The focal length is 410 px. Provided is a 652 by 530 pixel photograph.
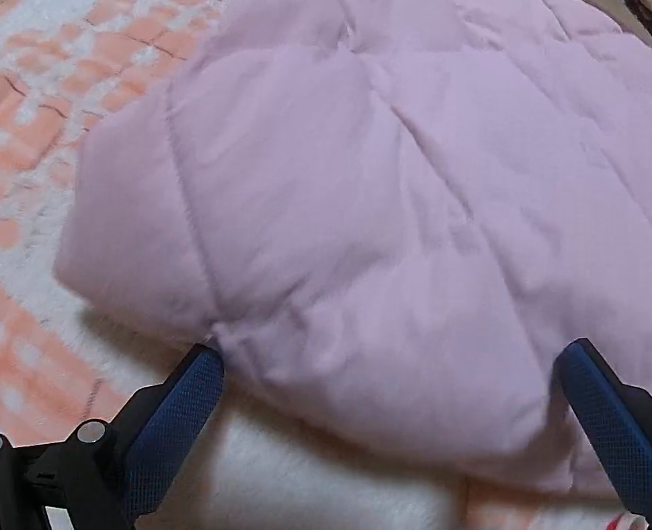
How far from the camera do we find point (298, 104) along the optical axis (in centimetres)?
11.0

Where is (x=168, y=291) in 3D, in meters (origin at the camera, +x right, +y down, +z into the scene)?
(-0.041, 0.007, 0.101)

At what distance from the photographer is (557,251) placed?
0.350ft

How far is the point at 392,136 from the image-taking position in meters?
0.12

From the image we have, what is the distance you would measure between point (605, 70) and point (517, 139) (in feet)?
0.35

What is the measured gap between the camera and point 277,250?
3.84 inches

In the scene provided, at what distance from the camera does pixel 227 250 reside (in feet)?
0.32

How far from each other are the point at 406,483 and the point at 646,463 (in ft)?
0.35

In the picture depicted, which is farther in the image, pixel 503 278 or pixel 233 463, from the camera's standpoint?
pixel 233 463

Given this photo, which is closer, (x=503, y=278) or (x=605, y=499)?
(x=503, y=278)

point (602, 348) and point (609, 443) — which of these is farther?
point (602, 348)

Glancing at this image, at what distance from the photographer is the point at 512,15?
6.62 inches

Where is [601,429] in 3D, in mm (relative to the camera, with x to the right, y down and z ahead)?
(62, 40, 75)

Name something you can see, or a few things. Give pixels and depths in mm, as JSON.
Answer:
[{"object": "pale pink quilted garment", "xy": [411, 179], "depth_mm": 110}]

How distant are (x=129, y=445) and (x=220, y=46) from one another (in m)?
0.11

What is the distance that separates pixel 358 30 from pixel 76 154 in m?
0.14

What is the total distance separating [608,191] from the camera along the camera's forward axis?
12.3 centimetres

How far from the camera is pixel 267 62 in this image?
0.369 ft
